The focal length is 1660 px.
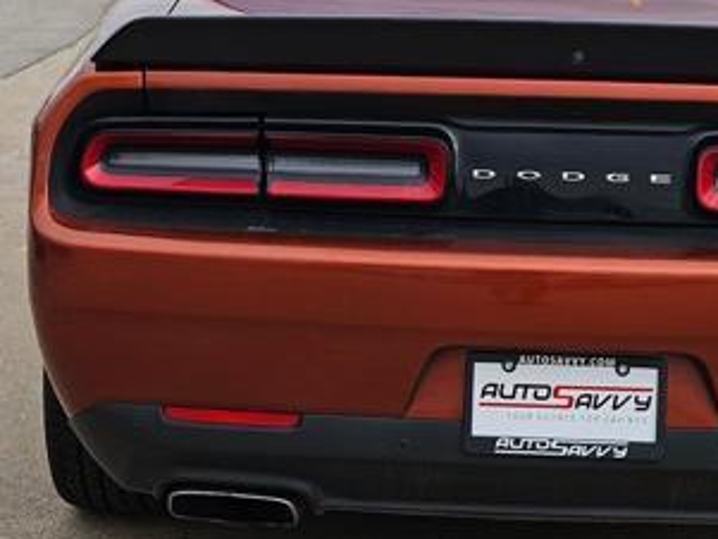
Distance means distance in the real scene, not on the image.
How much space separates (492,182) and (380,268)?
0.79 feet

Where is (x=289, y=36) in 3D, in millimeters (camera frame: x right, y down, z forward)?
(-118, -395, 2825)

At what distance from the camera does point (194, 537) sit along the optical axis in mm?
3788

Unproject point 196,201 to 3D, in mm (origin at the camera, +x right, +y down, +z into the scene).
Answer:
(-278, -117, 2880)

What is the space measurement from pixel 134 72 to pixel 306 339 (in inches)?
21.7

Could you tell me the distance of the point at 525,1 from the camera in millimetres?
3042

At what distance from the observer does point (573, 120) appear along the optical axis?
2776mm

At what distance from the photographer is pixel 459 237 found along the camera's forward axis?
2803 millimetres

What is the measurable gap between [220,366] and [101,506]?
994 mm

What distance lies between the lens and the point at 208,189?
2.86m

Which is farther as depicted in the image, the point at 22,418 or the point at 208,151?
the point at 22,418

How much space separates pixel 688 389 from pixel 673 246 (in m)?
0.25

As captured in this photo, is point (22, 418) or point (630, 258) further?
point (22, 418)

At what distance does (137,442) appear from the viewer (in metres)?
2.98

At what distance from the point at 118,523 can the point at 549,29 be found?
66.1 inches

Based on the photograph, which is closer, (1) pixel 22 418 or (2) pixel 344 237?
(2) pixel 344 237

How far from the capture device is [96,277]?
287 centimetres

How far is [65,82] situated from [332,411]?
774 mm

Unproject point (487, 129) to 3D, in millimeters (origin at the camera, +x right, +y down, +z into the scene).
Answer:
(218, -236, 2803)

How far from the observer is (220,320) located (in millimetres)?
2834

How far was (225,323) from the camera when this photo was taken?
9.30 ft
